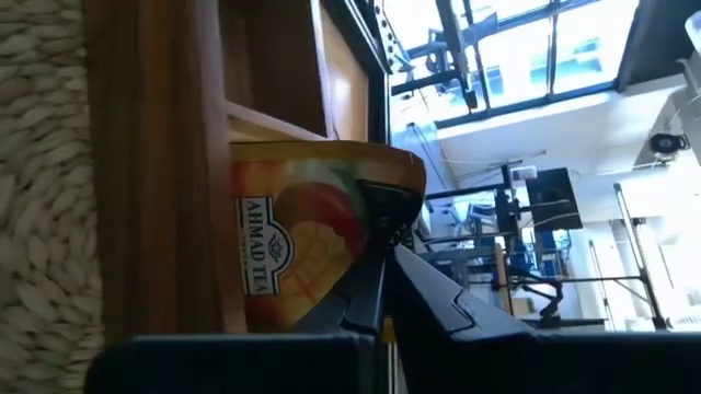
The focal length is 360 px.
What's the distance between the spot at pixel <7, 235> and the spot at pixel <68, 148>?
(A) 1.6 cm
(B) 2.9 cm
(B)
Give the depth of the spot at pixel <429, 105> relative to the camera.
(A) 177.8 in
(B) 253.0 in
(A)
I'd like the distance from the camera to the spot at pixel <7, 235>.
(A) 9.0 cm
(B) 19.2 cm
(A)
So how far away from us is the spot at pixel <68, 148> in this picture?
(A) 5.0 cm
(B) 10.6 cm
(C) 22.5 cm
(B)
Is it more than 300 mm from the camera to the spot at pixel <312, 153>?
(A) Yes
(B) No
(B)
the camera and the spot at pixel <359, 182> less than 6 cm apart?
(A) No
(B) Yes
(A)
